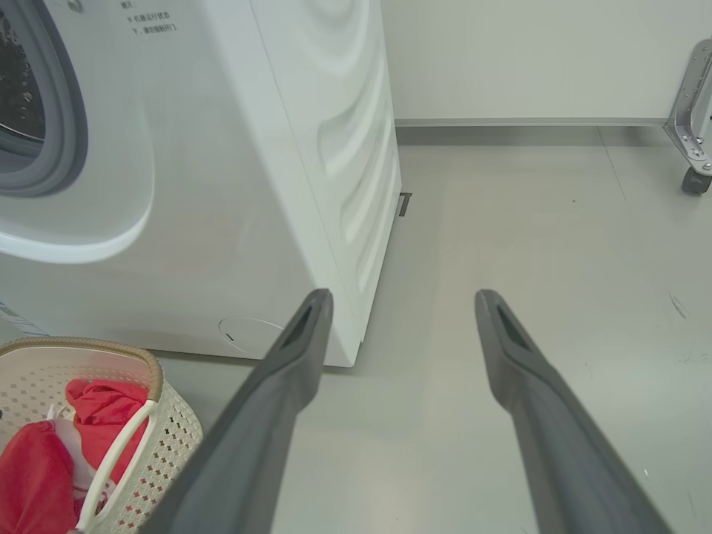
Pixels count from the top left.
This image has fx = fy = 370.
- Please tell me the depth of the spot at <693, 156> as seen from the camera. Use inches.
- 24.2 inches.
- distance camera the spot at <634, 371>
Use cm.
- 42.9 centimetres.
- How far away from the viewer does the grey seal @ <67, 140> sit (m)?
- 0.301 metres.
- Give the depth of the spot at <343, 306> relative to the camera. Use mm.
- 420 millimetres.
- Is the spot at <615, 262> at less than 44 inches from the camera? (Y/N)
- Y.
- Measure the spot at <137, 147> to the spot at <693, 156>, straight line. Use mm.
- 871 millimetres.
